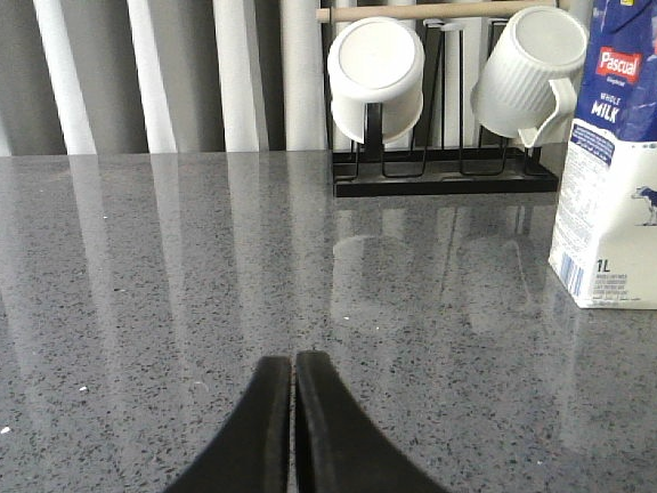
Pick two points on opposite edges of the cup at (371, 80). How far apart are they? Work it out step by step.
True span ≈ 8.1 cm
Opposite edges: (330, 80), (421, 80)
Span in pixels = 421 − 330 = 91 px
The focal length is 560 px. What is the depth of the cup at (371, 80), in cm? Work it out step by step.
Distance from the camera = focal length × true span / span in pixels = 560 × 8.1 / 91 = 49.8 cm
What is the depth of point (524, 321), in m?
0.342
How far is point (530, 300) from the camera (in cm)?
36.5
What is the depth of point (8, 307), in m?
0.387
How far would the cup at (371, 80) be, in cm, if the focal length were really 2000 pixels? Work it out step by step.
Distance from the camera = focal length × true span / span in pixels = 2000 × 8.1 / 91 = 178.0 cm
